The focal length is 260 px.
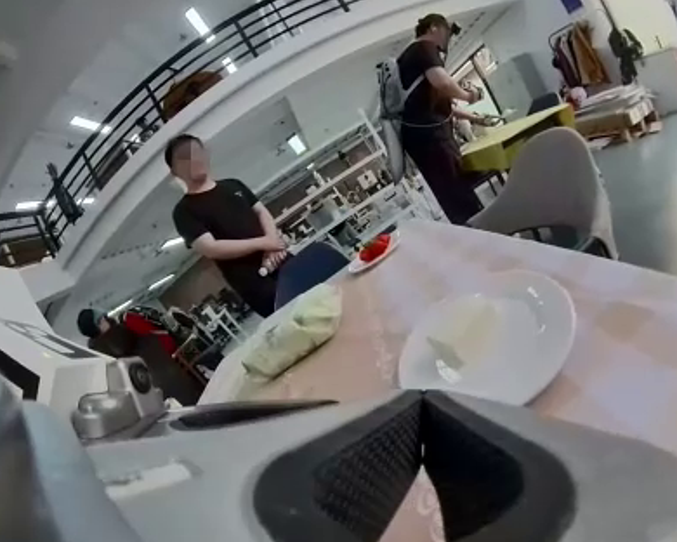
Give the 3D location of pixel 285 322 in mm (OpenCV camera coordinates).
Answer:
(-76, 72, 387)

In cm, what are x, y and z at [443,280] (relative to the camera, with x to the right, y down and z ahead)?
(12.8, 1.3, 30.7)

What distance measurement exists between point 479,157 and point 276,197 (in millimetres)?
2966

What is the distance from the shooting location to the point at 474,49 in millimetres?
3410

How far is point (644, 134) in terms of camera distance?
4.182 ft

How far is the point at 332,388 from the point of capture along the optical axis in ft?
0.935

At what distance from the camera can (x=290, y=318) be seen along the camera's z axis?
38.5cm

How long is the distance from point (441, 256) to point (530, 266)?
0.162 m

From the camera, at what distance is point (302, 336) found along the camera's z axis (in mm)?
381

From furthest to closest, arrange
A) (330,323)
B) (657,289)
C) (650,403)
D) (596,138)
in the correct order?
(596,138) > (330,323) > (657,289) > (650,403)

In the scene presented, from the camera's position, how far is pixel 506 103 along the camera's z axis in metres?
3.311

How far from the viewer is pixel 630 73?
1.299m

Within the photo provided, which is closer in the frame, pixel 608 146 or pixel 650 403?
pixel 650 403

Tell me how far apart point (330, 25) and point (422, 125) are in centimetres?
237.6

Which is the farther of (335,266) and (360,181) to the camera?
(360,181)

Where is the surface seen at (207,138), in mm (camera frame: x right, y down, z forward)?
(-1551, -1444, 2831)

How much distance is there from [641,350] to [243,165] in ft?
15.100

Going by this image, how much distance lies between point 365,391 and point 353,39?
11.733 ft

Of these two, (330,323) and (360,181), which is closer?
(330,323)

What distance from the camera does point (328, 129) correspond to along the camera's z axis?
363.1 centimetres

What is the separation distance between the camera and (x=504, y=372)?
0.486ft

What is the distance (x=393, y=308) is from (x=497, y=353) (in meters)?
0.180

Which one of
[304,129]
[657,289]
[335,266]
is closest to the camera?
[657,289]
